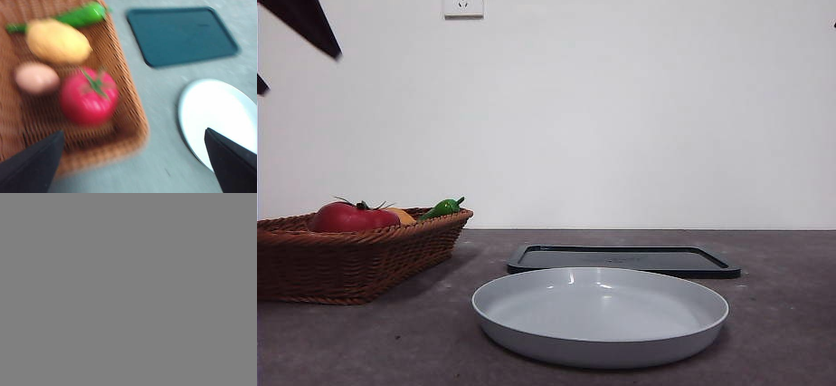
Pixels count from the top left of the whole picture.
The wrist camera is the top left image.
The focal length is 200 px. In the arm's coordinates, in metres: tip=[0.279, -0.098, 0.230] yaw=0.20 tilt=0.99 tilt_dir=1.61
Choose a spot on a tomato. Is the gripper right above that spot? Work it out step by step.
Tomato: at (89, 96)
Going straight down, the gripper lands at: (103, 189)
Error right in the picture ≈ -0.035 m
Error up in the picture ≈ 0.095 m
Picture right, in the arm's axes = (cos(yaw), sin(yaw)) = (cos(0.20), sin(0.20)) = (0.980, 0.199)
Picture up, in the arm's axes = (-sin(yaw), cos(yaw)) = (-0.199, 0.980)
Move = error right · picture right + error up · picture up = -0.035 · (0.980, 0.199) + 0.095 · (-0.199, 0.980) = (-0.053, 0.086) m
Target = tip + move = (0.279, -0.098) + (-0.053, 0.086) = (0.226, -0.012) m
Distance to move = √((-0.053)² + 0.086²) = 0.101 m
Lined up (within 0.02 m)? 0.101 ≥ 0.02, so no
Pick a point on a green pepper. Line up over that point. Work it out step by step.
Green pepper: at (80, 15)
Going straight down, the gripper lands at: (103, 189)
Error right in the picture ≈ -0.069 m
Error up in the picture ≈ 0.256 m
Picture right, in the arm's axes = (cos(yaw), sin(yaw)) = (cos(0.20), sin(0.20)) = (0.980, 0.199)
Picture up, in the arm's axes = (-sin(yaw), cos(yaw)) = (-0.199, 0.980)
Move = error right · picture right + error up · picture up = -0.069 · (0.980, 0.199) + 0.256 · (-0.199, 0.980) = (-0.119, 0.237) m
Target = tip + move = (0.279, -0.098) + (-0.119, 0.237) = (0.160, 0.139) m
Distance to move = √((-0.119)² + 0.237²) = 0.265 m
Already lined up (within 0.02 m)? 0.265 ≥ 0.02, so no
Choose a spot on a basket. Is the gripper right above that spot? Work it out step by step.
Basket: at (132, 112)
Going straight down, the gripper lands at: (103, 189)
Error right in the picture ≈ 0.028 m
Error up in the picture ≈ 0.092 m
Picture right, in the arm's axes = (cos(yaw), sin(yaw)) = (cos(0.20), sin(0.20)) = (0.980, 0.199)
Picture up, in the arm's axes = (-sin(yaw), cos(yaw)) = (-0.199, 0.980)
Move = error right · picture right + error up · picture up = 0.028 · (0.980, 0.199) + 0.092 · (-0.199, 0.980) = (0.009, 0.096) m
Target = tip + move = (0.279, -0.098) + (0.009, 0.096) = (0.288, -0.002) m
Distance to move = √(0.009² + 0.096²) = 0.096 m
Lined up (within 0.02 m)? 0.096 ≥ 0.02, so no
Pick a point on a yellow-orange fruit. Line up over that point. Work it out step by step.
Yellow-orange fruit: at (58, 40)
Going straight down, the gripper lands at: (103, 189)
Error right in the picture ≈ -0.092 m
Error up in the picture ≈ 0.187 m
Picture right, in the arm's axes = (cos(yaw), sin(yaw)) = (cos(0.20), sin(0.20)) = (0.980, 0.199)
Picture up, in the arm's axes = (-sin(yaw), cos(yaw)) = (-0.199, 0.980)
Move = error right · picture right + error up · picture up = -0.092 · (0.980, 0.199) + 0.187 · (-0.199, 0.980) = (-0.127, 0.165) m
Target = tip + move = (0.279, -0.098) + (-0.127, 0.165) = (0.152, 0.067) m
Distance to move = √((-0.127)² + 0.165²) = 0.208 m
Already lined up (within 0.02 m)? 0.208 ≥ 0.02, so no
